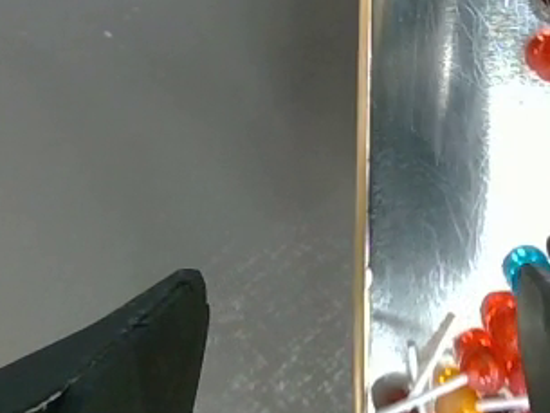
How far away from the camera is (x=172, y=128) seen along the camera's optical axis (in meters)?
0.200

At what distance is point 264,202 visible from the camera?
0.202m

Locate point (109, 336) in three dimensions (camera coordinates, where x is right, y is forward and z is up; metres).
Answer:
(-0.024, 0.109, -0.019)

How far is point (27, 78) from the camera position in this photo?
0.202m

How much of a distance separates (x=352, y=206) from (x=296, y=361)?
0.051 meters

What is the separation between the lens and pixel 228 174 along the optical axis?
0.201 m

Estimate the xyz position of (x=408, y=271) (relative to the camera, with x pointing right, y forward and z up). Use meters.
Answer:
(0.039, 0.200, -0.019)

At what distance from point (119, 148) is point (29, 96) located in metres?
0.029

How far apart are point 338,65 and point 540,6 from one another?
0.181 feet

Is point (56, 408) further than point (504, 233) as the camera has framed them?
No

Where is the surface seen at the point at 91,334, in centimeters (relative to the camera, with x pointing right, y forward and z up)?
(-2.8, 11.1, -1.9)

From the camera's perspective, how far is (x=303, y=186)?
199 mm

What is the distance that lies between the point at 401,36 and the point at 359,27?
0.011m

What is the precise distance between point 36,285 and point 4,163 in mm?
38

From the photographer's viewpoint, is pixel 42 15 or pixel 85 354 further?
pixel 42 15

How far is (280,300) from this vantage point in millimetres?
208

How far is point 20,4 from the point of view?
19.7cm

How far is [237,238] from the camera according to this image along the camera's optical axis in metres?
0.205

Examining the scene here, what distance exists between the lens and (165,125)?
200 millimetres

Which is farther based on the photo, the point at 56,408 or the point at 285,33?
the point at 285,33

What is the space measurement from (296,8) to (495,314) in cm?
10.1
